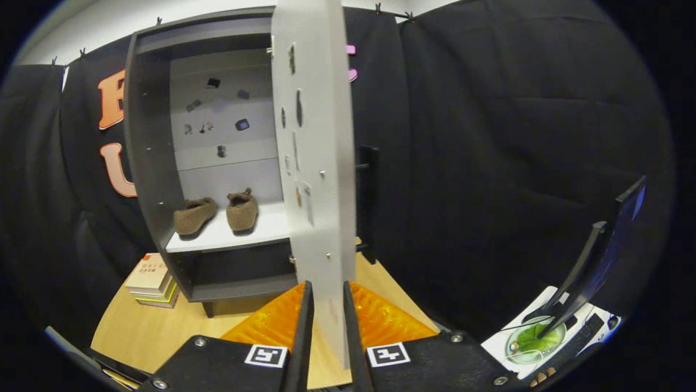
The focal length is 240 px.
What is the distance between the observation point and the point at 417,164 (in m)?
1.053

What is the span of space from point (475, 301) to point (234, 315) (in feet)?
3.174

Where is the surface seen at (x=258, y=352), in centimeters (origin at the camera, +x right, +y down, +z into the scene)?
(-3.0, 6.6, 6.4)

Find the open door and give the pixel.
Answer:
[314,132]

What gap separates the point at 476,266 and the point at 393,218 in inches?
18.70

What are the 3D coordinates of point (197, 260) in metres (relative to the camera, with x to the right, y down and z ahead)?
(-0.494, 0.256, 0.657)

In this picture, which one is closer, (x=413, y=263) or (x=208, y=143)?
(x=208, y=143)

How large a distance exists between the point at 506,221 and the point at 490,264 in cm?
21.5

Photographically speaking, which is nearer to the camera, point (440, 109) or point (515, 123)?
point (515, 123)

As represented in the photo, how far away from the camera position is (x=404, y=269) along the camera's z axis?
1.271 metres

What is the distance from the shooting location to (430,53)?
0.833 m

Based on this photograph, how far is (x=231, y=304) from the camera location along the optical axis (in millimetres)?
610

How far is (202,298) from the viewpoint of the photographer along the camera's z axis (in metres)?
0.499

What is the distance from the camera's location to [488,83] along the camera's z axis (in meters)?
0.658

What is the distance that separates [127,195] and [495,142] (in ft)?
4.656

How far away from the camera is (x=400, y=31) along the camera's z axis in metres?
0.838

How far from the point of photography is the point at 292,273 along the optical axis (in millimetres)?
647
